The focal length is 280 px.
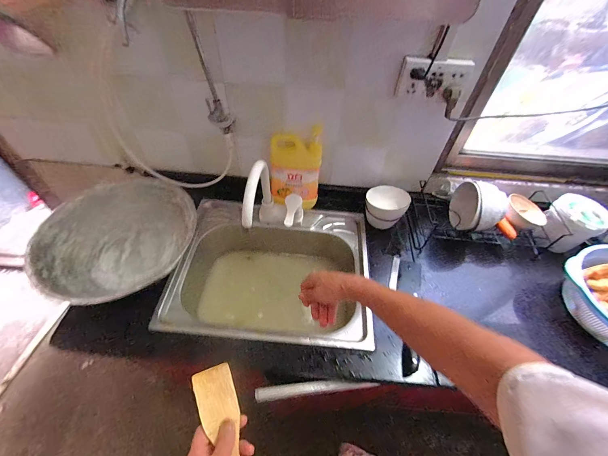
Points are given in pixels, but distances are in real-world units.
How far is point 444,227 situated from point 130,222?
90.9 centimetres

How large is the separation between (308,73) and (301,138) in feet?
0.515

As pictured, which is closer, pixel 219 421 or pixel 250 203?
pixel 219 421

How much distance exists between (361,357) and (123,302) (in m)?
0.646

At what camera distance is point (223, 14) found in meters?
0.576

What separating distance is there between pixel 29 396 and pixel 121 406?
440 millimetres

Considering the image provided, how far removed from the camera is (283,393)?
0.615 m

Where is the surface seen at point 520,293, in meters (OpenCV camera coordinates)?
(0.591, 0.179, 0.754)

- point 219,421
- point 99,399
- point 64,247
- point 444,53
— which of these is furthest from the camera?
point 99,399

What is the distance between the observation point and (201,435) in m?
0.374

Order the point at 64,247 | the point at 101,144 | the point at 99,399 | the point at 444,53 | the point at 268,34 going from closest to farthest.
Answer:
1. the point at 444,53
2. the point at 268,34
3. the point at 64,247
4. the point at 101,144
5. the point at 99,399

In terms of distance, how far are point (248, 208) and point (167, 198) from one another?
1.261 ft

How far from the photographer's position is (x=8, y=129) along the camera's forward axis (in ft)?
2.686

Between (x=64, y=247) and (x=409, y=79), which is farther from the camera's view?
(x=64, y=247)

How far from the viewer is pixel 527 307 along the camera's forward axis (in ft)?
2.435

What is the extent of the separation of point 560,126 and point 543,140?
0.096 metres

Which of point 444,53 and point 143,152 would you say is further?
point 143,152

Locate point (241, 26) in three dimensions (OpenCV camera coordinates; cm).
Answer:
(-13.6, -43.6, 59.8)

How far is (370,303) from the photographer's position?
426 millimetres

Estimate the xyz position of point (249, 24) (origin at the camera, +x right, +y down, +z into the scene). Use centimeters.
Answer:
(-11.7, -44.0, 59.7)

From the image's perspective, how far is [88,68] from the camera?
65.6 cm

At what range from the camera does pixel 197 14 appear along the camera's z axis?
567 mm

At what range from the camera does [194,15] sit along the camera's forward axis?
1.864 feet
